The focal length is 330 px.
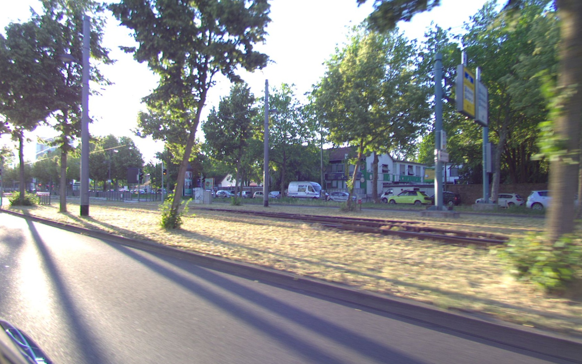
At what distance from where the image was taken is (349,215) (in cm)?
1719

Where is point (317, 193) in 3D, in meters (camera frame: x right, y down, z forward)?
(3.11, 1.35, 39.30)

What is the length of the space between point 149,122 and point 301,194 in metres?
19.1

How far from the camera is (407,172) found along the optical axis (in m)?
69.1

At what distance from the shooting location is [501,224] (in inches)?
485

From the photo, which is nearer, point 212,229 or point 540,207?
point 212,229

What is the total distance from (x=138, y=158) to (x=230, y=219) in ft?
202

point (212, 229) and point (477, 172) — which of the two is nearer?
point (212, 229)

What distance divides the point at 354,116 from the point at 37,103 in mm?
15131

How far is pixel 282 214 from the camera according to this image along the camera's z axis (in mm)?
17769

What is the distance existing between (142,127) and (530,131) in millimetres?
35816

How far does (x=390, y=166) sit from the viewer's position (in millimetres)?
62204

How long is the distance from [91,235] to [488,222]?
13.9 metres

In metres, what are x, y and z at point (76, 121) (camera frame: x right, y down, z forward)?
(-10.17, -2.78, 15.92)

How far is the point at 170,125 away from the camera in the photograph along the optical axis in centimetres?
3103

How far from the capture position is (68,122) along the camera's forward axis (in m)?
16.1

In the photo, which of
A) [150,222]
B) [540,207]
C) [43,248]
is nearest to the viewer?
[43,248]

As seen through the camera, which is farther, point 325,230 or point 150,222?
point 150,222

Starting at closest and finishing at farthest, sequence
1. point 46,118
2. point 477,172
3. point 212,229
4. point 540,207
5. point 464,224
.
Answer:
point 212,229 < point 464,224 < point 46,118 < point 540,207 < point 477,172

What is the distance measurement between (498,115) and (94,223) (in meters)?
27.4

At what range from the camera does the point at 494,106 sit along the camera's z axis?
25.0 meters

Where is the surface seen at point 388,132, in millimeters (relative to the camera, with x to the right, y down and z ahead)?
(5476, -2713, 18620)

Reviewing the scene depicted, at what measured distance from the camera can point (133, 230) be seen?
32.3 ft
